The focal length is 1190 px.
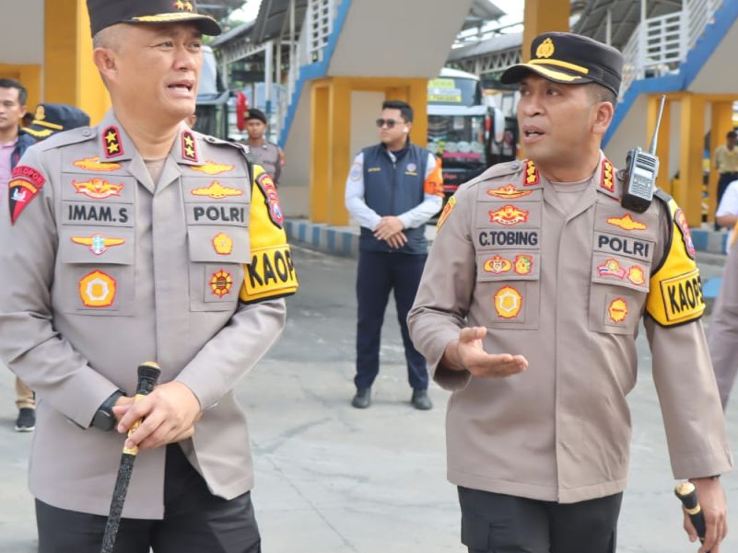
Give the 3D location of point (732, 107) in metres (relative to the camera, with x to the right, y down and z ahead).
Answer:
(6.45, -3.01, 21.13)

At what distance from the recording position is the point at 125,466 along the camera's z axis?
89.1 inches

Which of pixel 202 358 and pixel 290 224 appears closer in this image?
pixel 202 358

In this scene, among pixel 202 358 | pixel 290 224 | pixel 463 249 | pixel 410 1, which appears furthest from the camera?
pixel 290 224

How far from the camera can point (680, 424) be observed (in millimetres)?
2774

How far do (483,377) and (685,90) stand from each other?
16970mm

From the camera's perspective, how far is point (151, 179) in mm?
2483

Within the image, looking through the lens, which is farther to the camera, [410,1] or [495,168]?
[410,1]

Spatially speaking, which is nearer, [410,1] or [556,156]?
[556,156]

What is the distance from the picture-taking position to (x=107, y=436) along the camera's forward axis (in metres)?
2.40

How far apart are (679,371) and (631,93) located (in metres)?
18.3

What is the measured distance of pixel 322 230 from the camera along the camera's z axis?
1795 centimetres

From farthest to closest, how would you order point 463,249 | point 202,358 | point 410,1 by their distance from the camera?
point 410,1 > point 463,249 > point 202,358

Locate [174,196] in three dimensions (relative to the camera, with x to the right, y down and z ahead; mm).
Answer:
(-409, -168, 2483)

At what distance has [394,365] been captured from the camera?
870 cm

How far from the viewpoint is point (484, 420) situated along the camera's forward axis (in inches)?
109

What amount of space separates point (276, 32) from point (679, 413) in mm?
22729

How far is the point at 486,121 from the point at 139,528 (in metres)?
24.4

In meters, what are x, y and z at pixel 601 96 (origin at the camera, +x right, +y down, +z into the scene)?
(0.55, -0.42, 2.79)

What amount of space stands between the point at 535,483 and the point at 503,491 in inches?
3.0

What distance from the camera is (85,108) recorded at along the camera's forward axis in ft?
26.8

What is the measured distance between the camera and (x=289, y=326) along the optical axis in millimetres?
10434

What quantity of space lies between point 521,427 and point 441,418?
4396 mm
